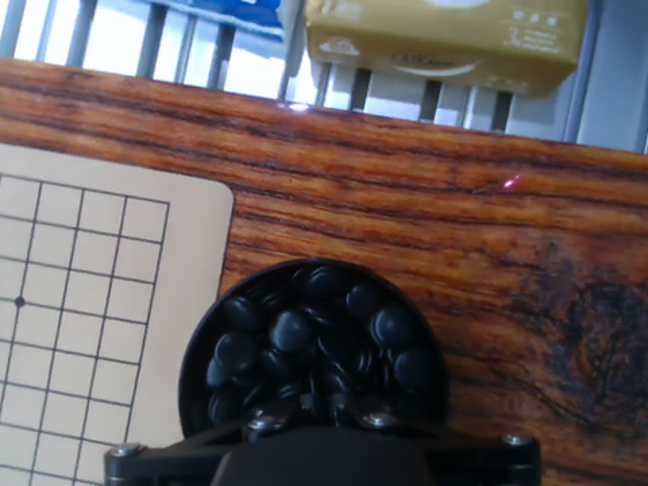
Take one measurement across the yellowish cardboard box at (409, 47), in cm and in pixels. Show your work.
Actual size ≈ 13.2 cm
Opposite edges: (308, 47), (579, 47)
Size in the image = 579 - 308 = 271 px
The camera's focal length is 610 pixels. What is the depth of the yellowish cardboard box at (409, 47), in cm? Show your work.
Distance from the camera = focal length * actual size / size in the image = 610 * 13.2 / 271 = 29.7 cm
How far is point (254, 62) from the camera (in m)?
0.35
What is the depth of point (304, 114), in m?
0.35
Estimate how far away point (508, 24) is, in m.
0.29
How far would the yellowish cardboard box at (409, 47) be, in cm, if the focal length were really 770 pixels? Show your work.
Distance from the camera = focal length * actual size / size in the image = 770 * 13.2 / 271 = 37.5 cm
